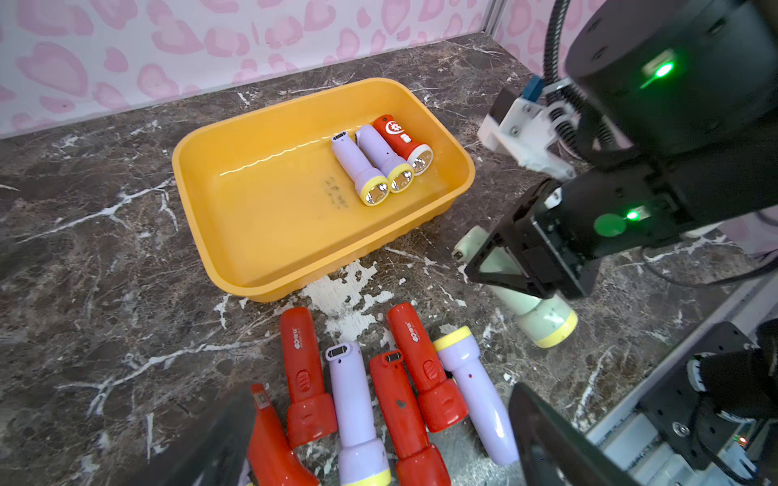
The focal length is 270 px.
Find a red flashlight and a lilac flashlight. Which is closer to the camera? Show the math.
Red flashlight: pixel (441, 400), depth ≈ 26.4 cm
Lilac flashlight: pixel (371, 184), depth ≈ 37.3 cm
Depths: 26.4 < 37.3
Closer: red flashlight
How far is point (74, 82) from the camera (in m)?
0.44
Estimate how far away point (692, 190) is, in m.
0.14
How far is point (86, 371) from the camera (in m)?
0.28
